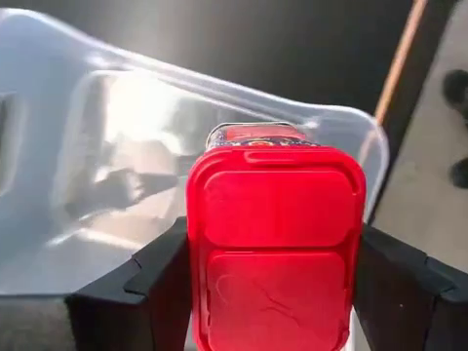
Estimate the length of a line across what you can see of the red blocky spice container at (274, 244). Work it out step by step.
Actual size ≈ 4.7 cm
Edge pixels: (188, 236), (360, 236)
Size in pixels = 360 − 188 = 172 px
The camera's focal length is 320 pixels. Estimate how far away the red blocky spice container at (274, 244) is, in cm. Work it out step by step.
Depth = focal length × actual size / size in pixels = 320 × 4.7 / 172 = 8.7 cm
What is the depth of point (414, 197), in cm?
101.2
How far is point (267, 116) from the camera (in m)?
0.237
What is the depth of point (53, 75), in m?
0.229
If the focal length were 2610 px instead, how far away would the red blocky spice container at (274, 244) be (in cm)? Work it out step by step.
Depth = focal length × actual size / size in pixels = 2610 × 4.7 / 172 = 71.3 cm
